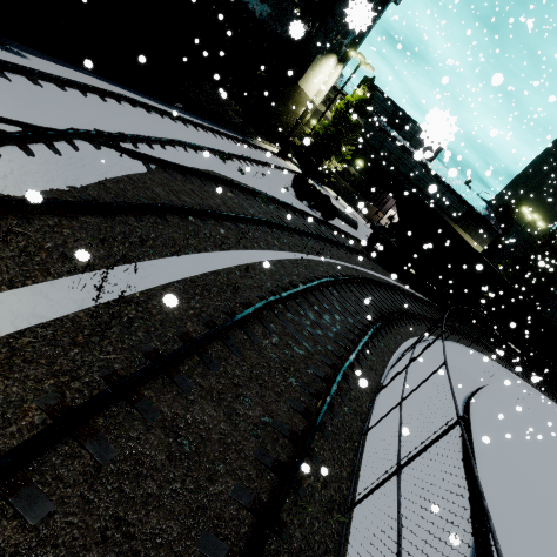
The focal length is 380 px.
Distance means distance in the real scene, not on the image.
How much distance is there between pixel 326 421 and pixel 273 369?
1228 millimetres

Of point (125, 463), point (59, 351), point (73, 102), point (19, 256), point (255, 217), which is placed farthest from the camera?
point (255, 217)

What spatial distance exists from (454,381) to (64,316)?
14.4m

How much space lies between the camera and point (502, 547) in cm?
622

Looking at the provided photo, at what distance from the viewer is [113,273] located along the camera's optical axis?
5.99 m

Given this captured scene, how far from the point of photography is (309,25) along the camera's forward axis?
2452cm

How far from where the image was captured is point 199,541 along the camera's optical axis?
11.0 feet

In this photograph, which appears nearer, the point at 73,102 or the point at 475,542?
the point at 475,542

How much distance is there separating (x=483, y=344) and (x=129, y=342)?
25043mm

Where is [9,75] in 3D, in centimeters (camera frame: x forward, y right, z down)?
(876, -548, -414)

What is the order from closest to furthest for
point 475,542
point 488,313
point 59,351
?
point 59,351, point 475,542, point 488,313

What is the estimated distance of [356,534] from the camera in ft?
15.3

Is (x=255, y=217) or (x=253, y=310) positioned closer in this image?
(x=253, y=310)

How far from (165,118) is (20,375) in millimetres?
13617

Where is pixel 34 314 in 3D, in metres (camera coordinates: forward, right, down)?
(4.52, -2.70, 0.43)

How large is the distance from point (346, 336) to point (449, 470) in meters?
3.84

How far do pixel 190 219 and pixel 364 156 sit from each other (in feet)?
106

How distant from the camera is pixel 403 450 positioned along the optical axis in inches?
280

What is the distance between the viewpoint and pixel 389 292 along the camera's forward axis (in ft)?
57.7

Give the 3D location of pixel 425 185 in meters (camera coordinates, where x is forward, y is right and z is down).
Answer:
(36.69, 14.77, -9.16)

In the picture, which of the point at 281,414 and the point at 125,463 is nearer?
the point at 125,463

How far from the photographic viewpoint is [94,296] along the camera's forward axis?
17.5 ft

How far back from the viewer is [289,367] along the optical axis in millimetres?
6703
